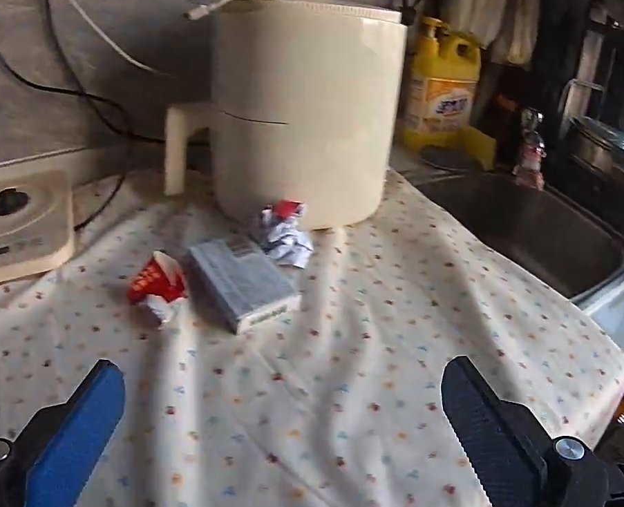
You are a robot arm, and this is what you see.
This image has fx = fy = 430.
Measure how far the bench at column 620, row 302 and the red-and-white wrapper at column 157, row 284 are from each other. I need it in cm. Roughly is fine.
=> 55 cm
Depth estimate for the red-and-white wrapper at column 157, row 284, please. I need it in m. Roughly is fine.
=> 0.36 m
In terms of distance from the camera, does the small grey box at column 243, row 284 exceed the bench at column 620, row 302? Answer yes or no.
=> no
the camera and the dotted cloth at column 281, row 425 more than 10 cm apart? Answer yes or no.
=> yes
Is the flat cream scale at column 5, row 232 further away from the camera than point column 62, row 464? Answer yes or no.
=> yes
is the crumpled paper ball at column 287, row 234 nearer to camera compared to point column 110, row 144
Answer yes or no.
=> yes
